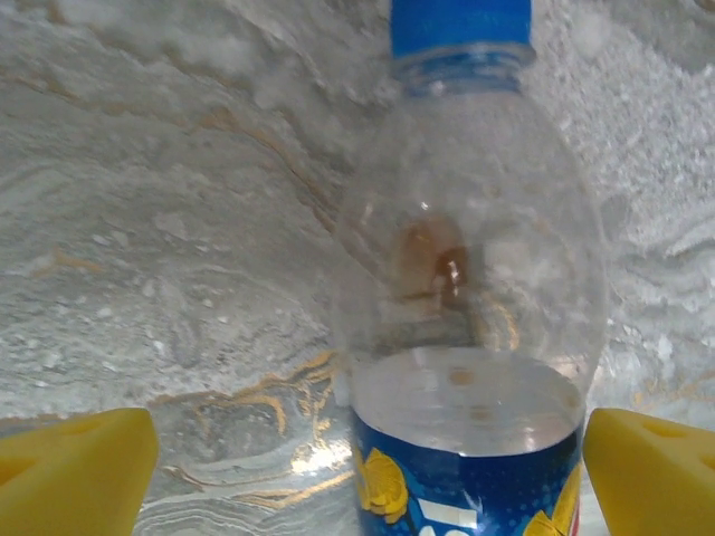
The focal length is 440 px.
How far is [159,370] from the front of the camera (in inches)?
5.43

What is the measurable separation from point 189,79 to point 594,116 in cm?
12.1

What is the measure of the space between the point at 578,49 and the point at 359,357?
4.54 inches

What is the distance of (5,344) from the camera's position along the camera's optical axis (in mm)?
133

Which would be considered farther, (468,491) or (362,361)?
(362,361)

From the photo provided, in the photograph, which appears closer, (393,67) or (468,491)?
(468,491)

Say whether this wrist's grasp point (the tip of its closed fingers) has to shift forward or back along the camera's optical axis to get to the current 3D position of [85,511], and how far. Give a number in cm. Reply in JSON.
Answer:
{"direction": "back", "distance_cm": 2.1}

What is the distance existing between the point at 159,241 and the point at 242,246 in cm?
2.5

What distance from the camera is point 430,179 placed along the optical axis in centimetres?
13.3

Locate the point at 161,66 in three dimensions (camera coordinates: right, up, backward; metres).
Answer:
(-0.057, 0.057, -0.123)

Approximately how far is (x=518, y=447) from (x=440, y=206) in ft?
0.251

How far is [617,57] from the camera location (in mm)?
131

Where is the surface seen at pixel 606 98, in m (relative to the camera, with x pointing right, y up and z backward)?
(0.074, 0.052, -0.133)

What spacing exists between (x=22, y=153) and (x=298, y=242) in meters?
0.082

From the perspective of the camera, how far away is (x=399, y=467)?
8.5 cm

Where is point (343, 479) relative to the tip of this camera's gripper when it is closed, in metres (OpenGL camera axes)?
(-0.008, -0.037, -0.056)

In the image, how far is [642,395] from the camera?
0.151 meters

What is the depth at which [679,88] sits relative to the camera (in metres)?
0.134

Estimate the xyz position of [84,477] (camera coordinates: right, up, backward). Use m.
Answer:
(-0.046, -0.035, -0.072)

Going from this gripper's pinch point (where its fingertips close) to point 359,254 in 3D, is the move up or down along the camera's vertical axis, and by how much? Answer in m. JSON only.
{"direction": "up", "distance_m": 0.040}

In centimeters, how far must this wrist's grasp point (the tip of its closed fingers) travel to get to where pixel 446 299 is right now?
5.9

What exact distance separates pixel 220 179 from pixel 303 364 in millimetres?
63

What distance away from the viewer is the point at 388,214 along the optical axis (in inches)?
5.30

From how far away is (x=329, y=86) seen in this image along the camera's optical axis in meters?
0.127
